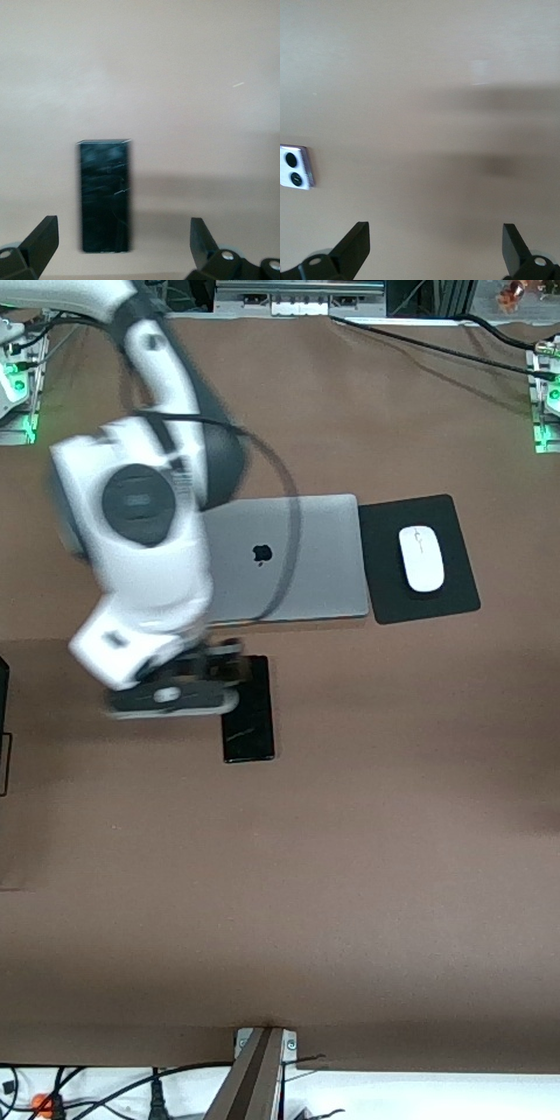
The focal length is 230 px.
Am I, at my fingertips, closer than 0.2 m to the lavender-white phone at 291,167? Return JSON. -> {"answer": false}
